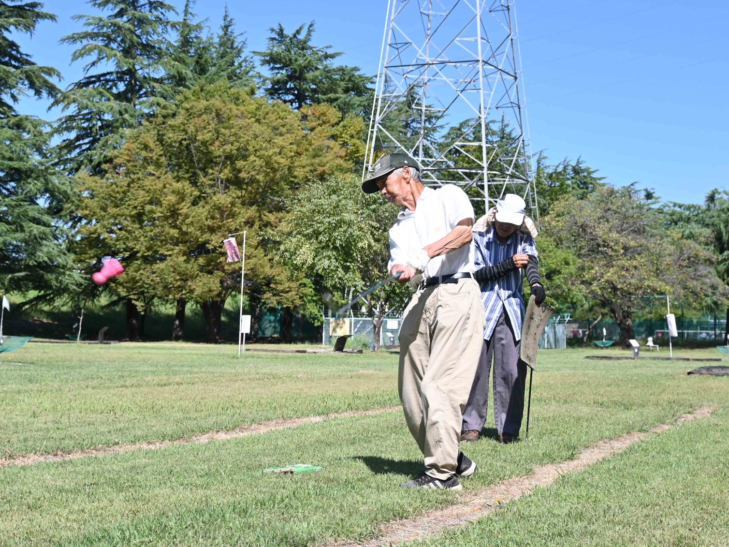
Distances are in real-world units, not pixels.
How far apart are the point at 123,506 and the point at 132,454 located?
7.54ft

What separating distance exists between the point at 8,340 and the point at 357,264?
2043 cm

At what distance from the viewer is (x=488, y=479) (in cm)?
637

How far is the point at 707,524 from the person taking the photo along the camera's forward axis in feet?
16.5

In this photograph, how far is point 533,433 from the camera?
904cm

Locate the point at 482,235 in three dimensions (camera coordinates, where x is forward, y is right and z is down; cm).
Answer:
(878, 107, -34)

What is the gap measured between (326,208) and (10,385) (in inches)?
1028

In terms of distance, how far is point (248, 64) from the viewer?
200ft

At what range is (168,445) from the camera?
324 inches

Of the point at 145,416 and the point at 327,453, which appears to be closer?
the point at 327,453

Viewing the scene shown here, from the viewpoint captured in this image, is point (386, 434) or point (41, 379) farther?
point (41, 379)

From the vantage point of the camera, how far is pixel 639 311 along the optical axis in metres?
58.8

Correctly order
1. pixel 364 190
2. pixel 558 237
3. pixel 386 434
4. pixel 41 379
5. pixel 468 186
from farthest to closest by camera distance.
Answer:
pixel 558 237
pixel 468 186
pixel 41 379
pixel 386 434
pixel 364 190

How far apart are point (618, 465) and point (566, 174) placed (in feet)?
223

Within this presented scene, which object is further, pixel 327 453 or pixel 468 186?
pixel 468 186

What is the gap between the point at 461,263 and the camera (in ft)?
20.8

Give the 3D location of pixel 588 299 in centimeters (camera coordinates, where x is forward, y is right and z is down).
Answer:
(5519, 1272, 145)

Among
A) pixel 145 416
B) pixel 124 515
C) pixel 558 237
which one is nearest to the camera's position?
pixel 124 515

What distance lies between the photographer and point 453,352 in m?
6.15

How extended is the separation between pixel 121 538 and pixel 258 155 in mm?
42706

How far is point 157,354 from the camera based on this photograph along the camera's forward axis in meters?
28.8

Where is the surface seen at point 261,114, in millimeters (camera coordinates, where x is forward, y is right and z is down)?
(50116, -5403, -8367)

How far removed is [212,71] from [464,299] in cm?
5372
